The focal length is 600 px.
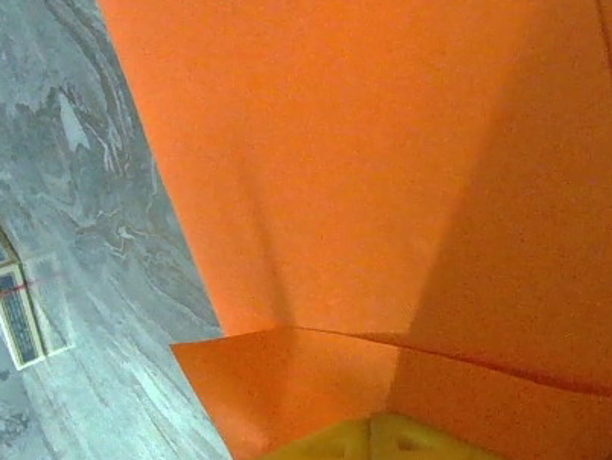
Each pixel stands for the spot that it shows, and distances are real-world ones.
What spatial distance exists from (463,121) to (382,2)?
16 millimetres

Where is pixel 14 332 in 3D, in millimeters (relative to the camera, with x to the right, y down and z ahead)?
(-184, 65, 396)

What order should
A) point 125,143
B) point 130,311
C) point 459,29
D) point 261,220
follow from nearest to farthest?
point 459,29
point 261,220
point 125,143
point 130,311

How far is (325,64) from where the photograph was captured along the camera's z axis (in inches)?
3.02

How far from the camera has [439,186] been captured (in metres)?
0.067

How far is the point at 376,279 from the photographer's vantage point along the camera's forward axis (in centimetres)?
8.3

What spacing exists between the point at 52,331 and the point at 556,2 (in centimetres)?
36.0

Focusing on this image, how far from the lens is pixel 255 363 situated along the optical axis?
0.117 m

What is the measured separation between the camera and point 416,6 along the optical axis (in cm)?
6.1

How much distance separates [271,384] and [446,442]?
0.046m

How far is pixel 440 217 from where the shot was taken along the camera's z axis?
69 mm

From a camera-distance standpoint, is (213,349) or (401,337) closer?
(401,337)

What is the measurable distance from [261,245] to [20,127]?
17.5 cm

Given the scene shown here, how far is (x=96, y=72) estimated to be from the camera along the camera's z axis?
0.487ft

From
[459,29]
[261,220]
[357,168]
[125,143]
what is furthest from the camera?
[125,143]

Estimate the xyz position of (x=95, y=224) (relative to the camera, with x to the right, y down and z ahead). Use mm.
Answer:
(-67, -2, 199)

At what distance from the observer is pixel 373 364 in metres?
0.090

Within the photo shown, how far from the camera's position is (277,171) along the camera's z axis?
0.094m

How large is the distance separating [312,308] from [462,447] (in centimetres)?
3.4

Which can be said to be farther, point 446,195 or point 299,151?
point 299,151

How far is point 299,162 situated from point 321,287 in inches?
0.81

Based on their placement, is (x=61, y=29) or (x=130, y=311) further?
(x=130, y=311)

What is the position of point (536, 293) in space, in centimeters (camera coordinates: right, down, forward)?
(2.4, 0.7, 6.1)
